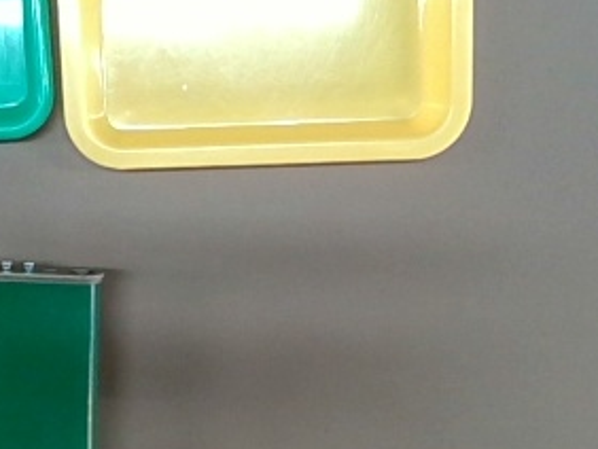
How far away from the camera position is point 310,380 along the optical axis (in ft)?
1.95

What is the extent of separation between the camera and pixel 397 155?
0.56m

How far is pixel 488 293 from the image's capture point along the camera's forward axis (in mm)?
599

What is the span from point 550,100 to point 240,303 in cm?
25.4

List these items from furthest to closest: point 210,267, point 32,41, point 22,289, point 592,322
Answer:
point 592,322 → point 210,267 → point 32,41 → point 22,289

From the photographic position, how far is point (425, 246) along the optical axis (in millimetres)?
588

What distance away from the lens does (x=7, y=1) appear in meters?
0.53

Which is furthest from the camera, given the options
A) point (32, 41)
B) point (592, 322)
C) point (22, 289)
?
point (592, 322)

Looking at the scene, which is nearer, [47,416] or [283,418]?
[47,416]

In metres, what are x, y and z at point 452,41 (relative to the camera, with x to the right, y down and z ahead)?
(0.098, -0.119, 0.547)

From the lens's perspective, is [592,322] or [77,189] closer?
[77,189]

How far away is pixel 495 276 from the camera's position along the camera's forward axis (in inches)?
23.51

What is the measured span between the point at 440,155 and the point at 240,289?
16.5cm

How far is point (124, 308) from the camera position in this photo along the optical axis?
1.868 ft

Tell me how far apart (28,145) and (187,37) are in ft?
0.43

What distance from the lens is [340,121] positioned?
22.43 inches

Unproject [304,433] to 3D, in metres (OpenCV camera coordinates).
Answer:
(0.003, 0.151, 0.598)

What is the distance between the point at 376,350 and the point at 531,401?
0.12m

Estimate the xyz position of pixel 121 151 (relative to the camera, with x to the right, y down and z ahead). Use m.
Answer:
(-0.116, -0.048, 0.529)

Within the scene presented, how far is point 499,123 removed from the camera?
581 mm

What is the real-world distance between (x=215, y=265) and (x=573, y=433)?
11.33 inches

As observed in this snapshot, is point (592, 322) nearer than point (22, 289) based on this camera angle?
No

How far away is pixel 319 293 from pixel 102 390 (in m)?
0.17
